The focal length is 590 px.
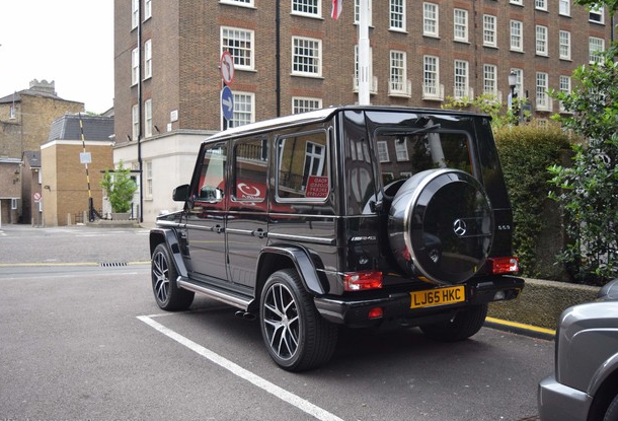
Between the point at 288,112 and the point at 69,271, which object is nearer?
the point at 69,271

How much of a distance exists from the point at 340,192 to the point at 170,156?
26.9 metres

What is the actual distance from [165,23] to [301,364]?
28.9 metres

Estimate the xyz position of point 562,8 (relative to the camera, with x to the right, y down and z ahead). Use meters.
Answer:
(18.34, -14.57, 42.90)

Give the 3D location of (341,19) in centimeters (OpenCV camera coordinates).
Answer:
(182, -1049, 3277)

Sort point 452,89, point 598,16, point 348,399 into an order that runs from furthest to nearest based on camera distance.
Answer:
point 598,16, point 452,89, point 348,399

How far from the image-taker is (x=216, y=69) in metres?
29.8

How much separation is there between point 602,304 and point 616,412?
0.52 metres

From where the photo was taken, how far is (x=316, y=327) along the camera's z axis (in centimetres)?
485

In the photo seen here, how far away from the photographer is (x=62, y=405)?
436cm

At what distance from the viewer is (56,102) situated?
231 ft

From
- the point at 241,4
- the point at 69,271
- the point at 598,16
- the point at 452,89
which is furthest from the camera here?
the point at 598,16

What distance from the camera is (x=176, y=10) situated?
95.6 feet

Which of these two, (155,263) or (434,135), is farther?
(155,263)

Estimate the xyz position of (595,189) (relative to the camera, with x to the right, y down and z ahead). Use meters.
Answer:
(2.76, -0.20, 5.71)

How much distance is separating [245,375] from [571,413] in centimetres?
285

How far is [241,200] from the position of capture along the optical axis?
6.06 meters

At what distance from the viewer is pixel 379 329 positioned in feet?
15.8

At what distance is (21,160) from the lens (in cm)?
6846

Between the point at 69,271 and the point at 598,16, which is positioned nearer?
the point at 69,271

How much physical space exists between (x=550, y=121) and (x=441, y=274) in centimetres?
325

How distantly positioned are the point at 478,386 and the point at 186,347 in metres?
2.88

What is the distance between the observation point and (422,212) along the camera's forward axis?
452 centimetres
